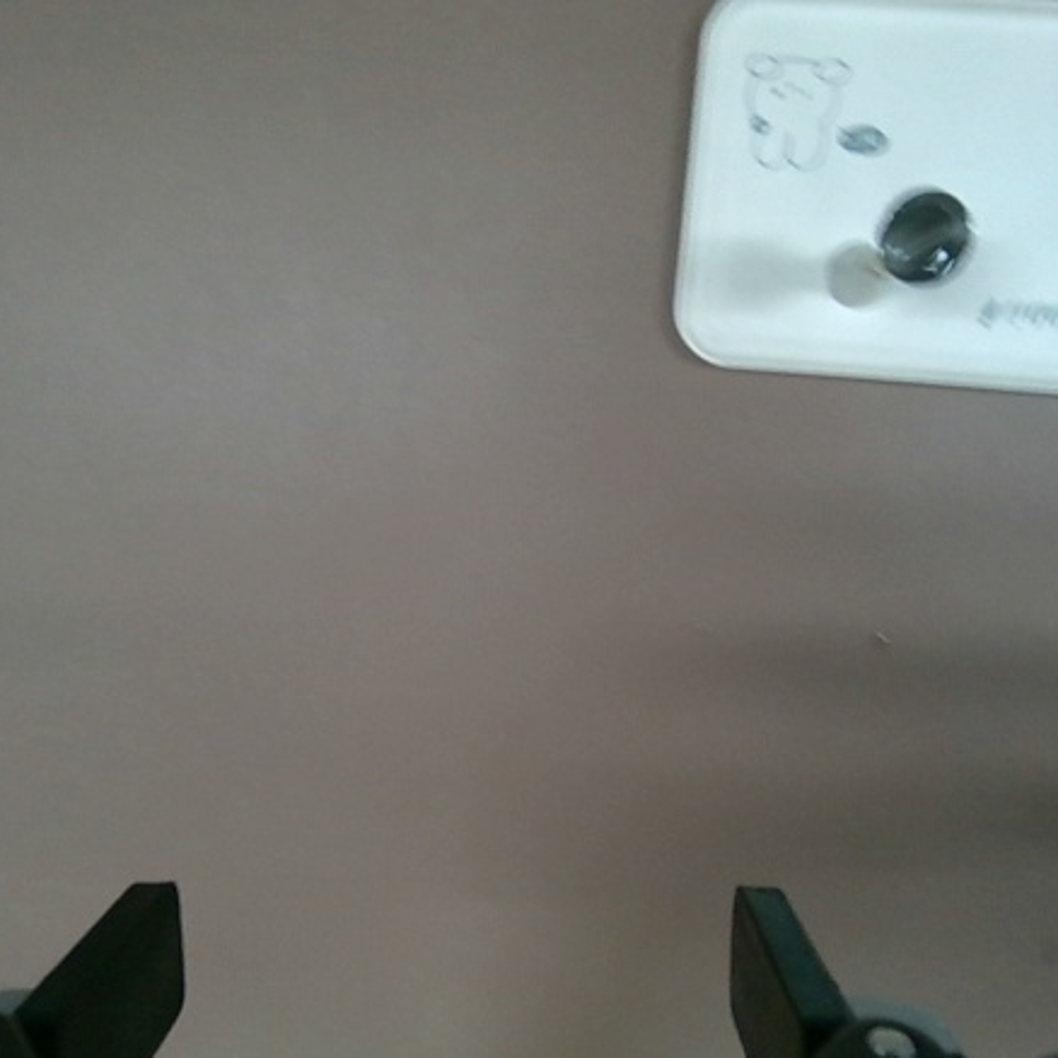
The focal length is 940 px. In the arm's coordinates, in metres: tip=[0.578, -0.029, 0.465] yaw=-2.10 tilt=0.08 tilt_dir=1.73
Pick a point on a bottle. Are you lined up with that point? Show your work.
Bottle: pixel (923, 237)
Going straight down, the gripper lands at: (543, 585)
Offset right in the picture ~ 0.196 m
Offset up in the picture ~ 0.191 m
Picture right, in the arm's axes = (cos(yaw), sin(yaw)) = (cos(-2.10), sin(-2.10)) = (-0.505, -0.863)
Picture up, in the arm's axes = (-sin(yaw), cos(yaw)) = (0.863, -0.505)
Move = offset right * picture right + offset up * picture up = 0.196 * (-0.505, -0.863) + 0.191 * (0.863, -0.505) = (0.066, -0.266) m
Goal = tip + move = (0.578, -0.029) + (0.066, -0.266) = (0.644, -0.295) m
Length of the move = sqrt(0.066**2 + (-0.266)**2) = 0.274 m
Lined up (within 0.02 m)? 0.274 >= 0.02, so no
